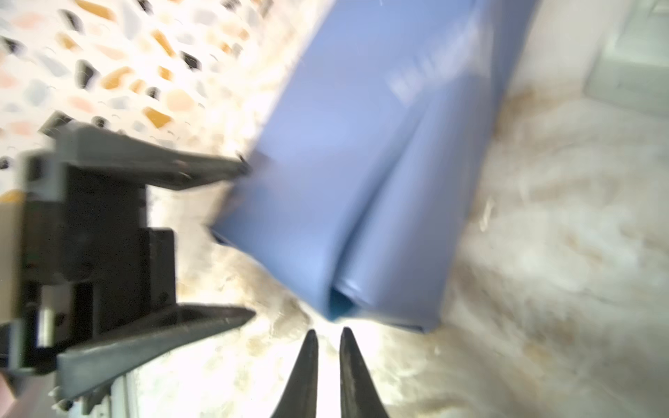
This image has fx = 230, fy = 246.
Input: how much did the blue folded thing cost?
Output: Can't tell, the photo doesn't show a price for the blue folded item.
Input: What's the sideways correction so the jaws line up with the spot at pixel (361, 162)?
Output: right: 0.6 inches
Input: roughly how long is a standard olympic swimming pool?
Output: A standard Olympic swimming pool is 50 metres long.
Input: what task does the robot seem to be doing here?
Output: It seems to be handling or getting ready to grab a folded, flexible item on a marbled surface.
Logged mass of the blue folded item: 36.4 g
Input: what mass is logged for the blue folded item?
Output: The logged mass of the blue folded item is 36.4 g.
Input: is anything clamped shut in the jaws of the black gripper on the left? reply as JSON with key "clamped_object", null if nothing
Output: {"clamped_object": null}
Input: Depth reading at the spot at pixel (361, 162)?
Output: 3.9 inches
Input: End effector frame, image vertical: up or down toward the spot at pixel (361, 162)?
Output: up
